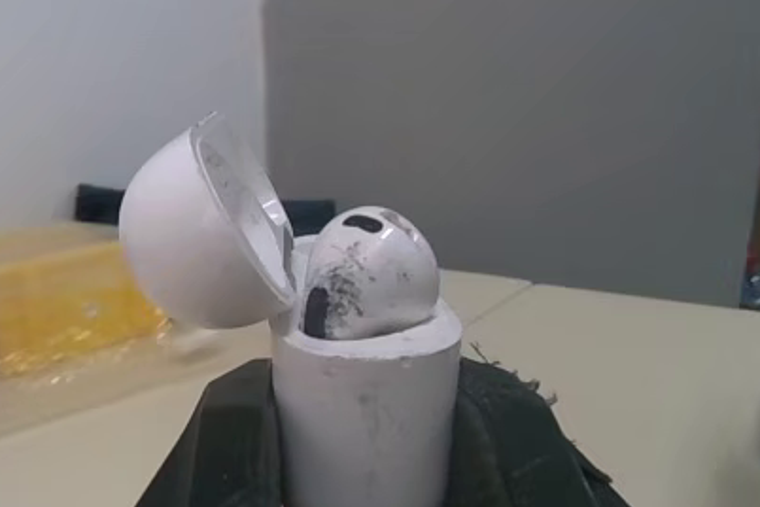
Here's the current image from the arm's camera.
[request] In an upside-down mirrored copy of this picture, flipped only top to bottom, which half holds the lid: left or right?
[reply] left
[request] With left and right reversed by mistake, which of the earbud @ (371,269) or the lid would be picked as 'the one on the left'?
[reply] the earbud
